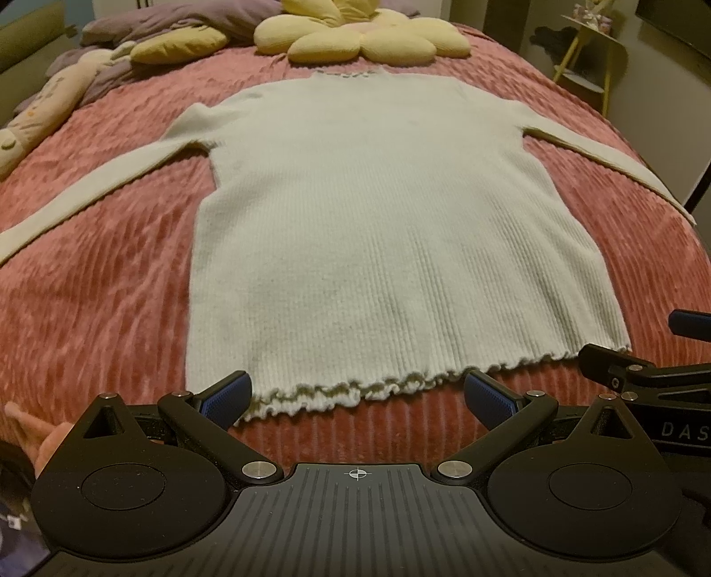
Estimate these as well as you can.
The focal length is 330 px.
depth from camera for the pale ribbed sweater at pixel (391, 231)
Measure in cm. Approx. 27.5cm.
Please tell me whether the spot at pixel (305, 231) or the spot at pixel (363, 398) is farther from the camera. The spot at pixel (305, 231).
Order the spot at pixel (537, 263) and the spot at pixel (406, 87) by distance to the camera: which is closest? The spot at pixel (537, 263).
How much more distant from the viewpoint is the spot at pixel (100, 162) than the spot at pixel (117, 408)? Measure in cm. Approx. 31.4cm.
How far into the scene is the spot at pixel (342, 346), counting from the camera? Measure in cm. Approx. 22.9cm.
